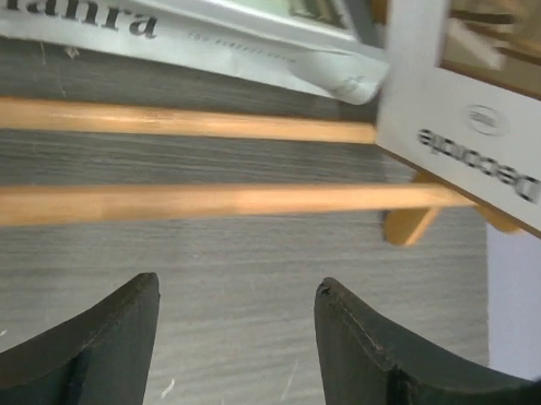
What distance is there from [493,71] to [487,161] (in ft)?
0.157

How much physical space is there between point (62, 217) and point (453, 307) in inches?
14.59

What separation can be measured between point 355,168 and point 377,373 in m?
0.314

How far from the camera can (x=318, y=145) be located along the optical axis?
1.203ft

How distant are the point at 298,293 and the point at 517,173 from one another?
16.2cm

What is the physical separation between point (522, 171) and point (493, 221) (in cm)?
5.9

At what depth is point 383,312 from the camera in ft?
1.277

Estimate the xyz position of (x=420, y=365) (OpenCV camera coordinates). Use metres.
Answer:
(0.025, 0.027, 0.079)

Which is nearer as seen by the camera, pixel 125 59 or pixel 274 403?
pixel 125 59

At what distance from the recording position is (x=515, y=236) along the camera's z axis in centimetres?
47.0

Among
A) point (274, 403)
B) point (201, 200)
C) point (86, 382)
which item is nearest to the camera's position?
point (86, 382)

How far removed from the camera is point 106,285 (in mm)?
270

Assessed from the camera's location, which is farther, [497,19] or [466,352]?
[466,352]

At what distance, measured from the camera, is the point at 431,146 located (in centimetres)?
29.9

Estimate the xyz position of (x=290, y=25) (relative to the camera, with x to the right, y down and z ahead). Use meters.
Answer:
(0.010, -0.097, 0.266)

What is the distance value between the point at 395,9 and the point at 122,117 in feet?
0.562

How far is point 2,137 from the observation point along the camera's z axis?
247 millimetres

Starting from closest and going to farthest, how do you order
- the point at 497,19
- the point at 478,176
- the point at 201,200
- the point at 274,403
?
the point at 201,200, the point at 497,19, the point at 478,176, the point at 274,403

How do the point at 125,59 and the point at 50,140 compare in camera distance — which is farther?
the point at 125,59

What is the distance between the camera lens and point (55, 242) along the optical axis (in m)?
0.256

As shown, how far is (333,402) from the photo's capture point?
11.8 cm

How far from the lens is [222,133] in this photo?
0.935 ft

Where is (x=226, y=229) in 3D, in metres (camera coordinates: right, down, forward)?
(-0.030, 0.019, 0.316)
